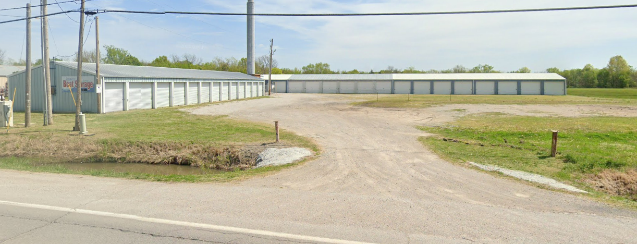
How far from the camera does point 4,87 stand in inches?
2381

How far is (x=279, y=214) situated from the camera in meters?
6.96

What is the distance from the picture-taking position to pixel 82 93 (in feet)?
95.2

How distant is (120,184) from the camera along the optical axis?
921 cm

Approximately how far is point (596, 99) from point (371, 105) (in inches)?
1160

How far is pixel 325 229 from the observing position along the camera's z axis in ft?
20.3

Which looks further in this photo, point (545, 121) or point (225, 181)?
point (545, 121)

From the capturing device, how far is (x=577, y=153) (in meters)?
12.9

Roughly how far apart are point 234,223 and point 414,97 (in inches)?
2172

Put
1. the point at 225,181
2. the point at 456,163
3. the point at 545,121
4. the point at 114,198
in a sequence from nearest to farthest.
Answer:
1. the point at 114,198
2. the point at 225,181
3. the point at 456,163
4. the point at 545,121

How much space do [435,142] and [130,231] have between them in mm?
12660

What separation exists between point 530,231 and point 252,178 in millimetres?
6203

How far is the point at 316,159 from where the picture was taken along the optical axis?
12.8 m

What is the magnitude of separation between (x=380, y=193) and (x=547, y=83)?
73314mm

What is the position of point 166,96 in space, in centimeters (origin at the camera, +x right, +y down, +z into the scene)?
(-1296, -220, 3544)

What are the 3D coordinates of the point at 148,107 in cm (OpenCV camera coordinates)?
(-1347, -118, 3288)

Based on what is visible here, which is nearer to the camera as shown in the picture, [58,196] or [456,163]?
[58,196]

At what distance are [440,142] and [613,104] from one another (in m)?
33.4

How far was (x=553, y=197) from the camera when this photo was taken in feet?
27.7

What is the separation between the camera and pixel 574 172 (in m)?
10.9

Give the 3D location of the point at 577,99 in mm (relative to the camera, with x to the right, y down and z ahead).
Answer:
(32089, -2806, 51406)

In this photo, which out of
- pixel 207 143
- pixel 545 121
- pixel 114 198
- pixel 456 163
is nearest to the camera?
pixel 114 198

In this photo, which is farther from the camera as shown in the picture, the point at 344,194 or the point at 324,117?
the point at 324,117
